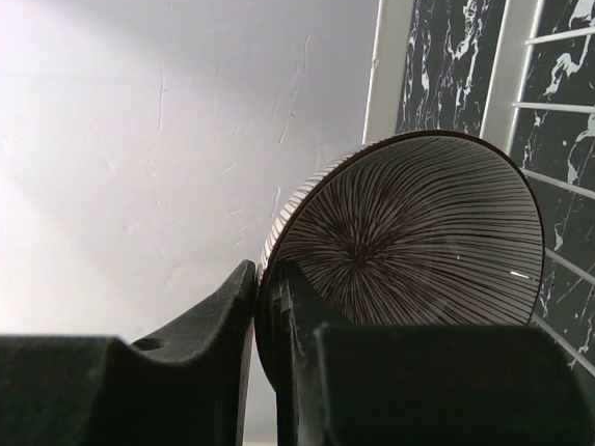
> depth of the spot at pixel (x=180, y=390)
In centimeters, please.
About 4.9 cm from the camera.
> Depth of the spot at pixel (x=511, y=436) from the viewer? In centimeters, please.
About 3.0 cm.
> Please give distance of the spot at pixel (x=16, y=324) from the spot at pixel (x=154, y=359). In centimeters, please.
It's about 89.3 cm.
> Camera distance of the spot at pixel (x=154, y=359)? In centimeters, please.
I'd estimate 4.3 cm.
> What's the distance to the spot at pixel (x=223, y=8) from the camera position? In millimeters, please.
The depth is 564 mm.
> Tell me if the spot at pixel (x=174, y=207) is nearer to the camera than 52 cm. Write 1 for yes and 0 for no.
0
